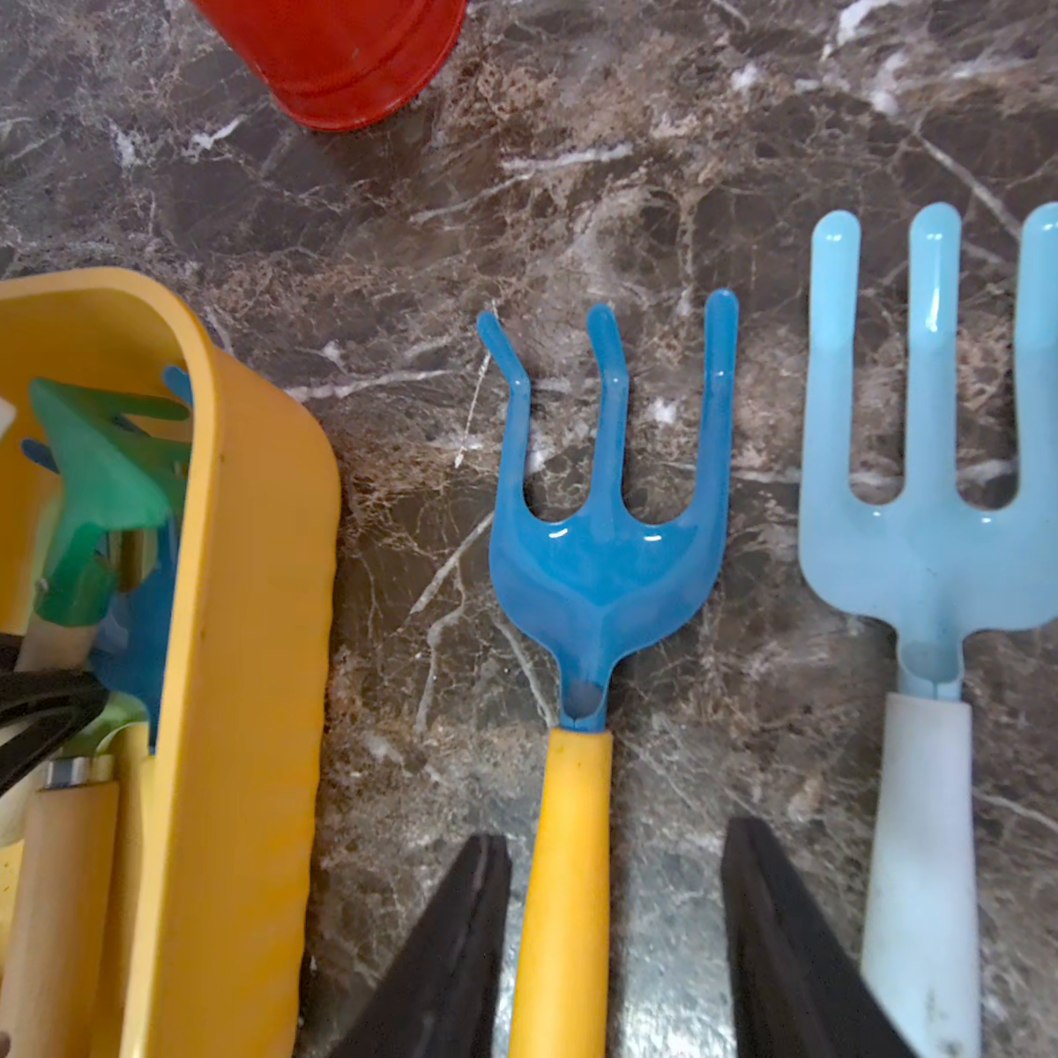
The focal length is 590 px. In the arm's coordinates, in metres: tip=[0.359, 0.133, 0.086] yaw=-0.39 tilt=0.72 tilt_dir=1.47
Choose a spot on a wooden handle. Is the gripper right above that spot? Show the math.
Wooden handle: at (44, 1019)
Spot straight below the gripper: (685, 789)
Offset right in the picture ≈ -0.182 m
Offset up in the picture ≈ -0.062 m
Picture right, in the arm's axes = (cos(yaw), sin(yaw)) = (cos(-0.39), sin(-0.39)) = (0.925, -0.380)
Picture up, in the arm's axes = (-sin(yaw), cos(yaw)) = (0.380, 0.925)
Move = offset right × picture right + offset up × picture up = -0.182 × (0.925, -0.380) + (-0.062) × (0.380, 0.925) = (-0.192, 0.012) m
New position = tip + move = (0.359, 0.133) + (-0.192, 0.012) = (0.167, 0.145) m
Distance to move = √((-0.192)² + 0.012²) = 0.192 m
Lined up (within 0.02 m)? 0.192 ≥ 0.02, so no
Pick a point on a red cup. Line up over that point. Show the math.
Red cup: at (344, 60)
Spot straight below the gripper: (685, 789)
Offset right in the picture ≈ -0.109 m
Offset up in the picture ≈ 0.225 m
Picture right, in the arm's axes = (cos(yaw), sin(yaw)) = (cos(-0.39), sin(-0.39)) = (0.925, -0.380)
Picture up, in the arm's axes = (-sin(yaw), cos(yaw)) = (0.380, 0.925)
Move = offset right × picture right + offset up × picture up = -0.109 × (0.925, -0.380) + 0.225 × (0.380, 0.925) = (-0.015, 0.250) m
New position = tip + move = (0.359, 0.133) + (-0.015, 0.250) = (0.344, 0.383) m
Distance to move = √((-0.015)² + 0.250²) = 0.250 m
Lined up before moving (within 0.02 m)? 0.250 ≥ 0.02, so no
